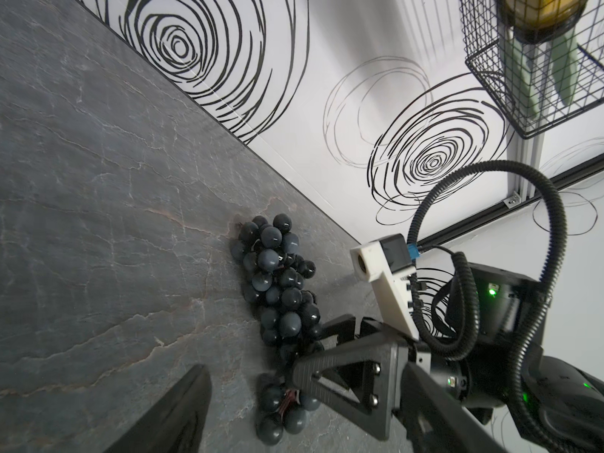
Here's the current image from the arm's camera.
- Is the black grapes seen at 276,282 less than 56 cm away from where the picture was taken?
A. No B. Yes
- B.
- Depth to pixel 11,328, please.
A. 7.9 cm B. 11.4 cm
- B.
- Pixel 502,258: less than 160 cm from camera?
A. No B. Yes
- B.
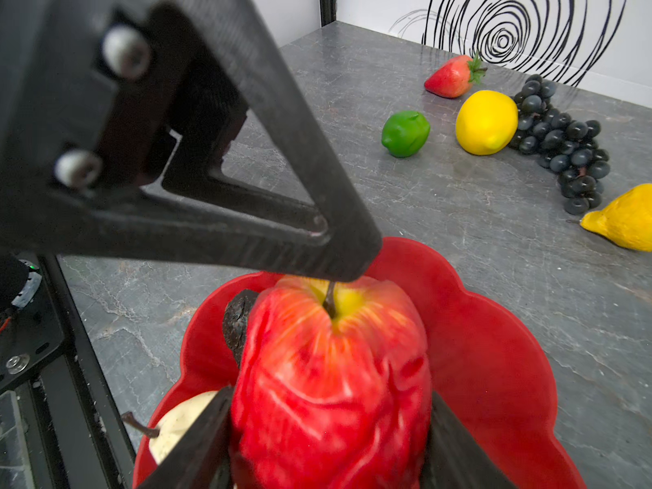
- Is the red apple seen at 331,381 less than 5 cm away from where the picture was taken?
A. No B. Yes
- A.
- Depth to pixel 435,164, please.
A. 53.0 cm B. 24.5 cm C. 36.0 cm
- C.
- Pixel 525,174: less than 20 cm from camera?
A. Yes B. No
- B.
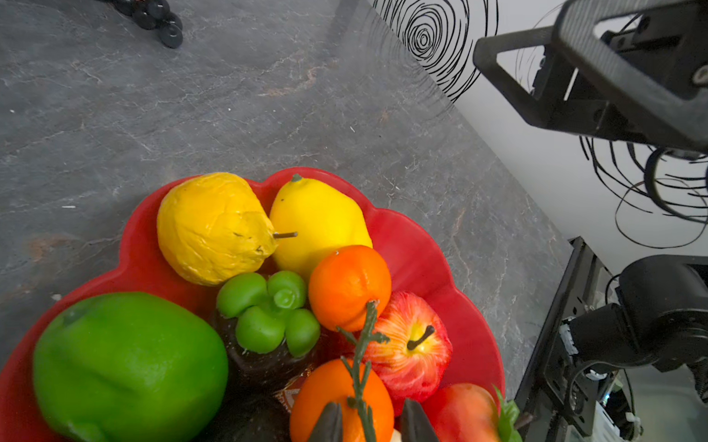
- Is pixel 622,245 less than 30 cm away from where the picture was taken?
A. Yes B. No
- B.
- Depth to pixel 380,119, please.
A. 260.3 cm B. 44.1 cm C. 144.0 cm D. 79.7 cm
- B.
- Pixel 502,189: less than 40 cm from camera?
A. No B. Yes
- A.
